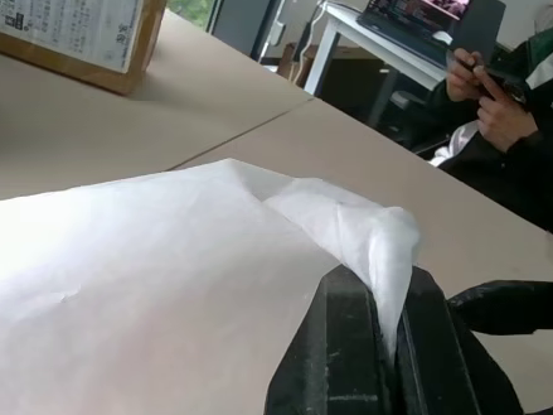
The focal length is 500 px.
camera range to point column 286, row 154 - 459 mm.
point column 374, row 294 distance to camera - 73 mm.
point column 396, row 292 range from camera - 72 mm.
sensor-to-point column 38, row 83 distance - 389 mm.
